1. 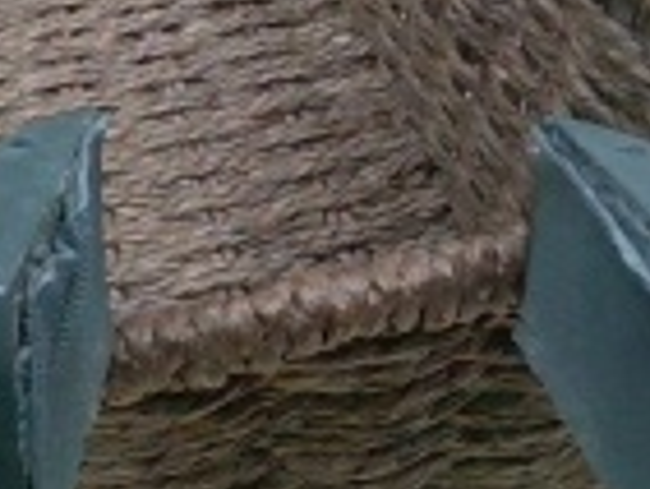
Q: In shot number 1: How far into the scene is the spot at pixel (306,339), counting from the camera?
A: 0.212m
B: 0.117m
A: B
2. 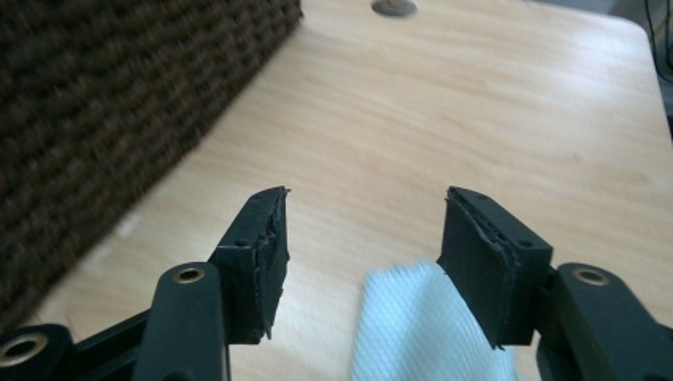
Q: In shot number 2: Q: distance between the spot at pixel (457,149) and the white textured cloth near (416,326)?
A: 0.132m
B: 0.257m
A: A
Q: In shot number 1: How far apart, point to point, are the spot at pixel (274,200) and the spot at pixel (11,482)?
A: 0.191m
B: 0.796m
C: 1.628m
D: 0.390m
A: A
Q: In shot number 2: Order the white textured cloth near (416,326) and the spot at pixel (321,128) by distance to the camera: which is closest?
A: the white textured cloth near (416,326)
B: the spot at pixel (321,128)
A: A
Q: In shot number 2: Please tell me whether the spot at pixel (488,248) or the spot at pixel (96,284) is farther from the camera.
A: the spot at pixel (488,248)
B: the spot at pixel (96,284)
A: B
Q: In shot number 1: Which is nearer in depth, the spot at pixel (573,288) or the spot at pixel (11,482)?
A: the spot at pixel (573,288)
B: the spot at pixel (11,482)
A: B
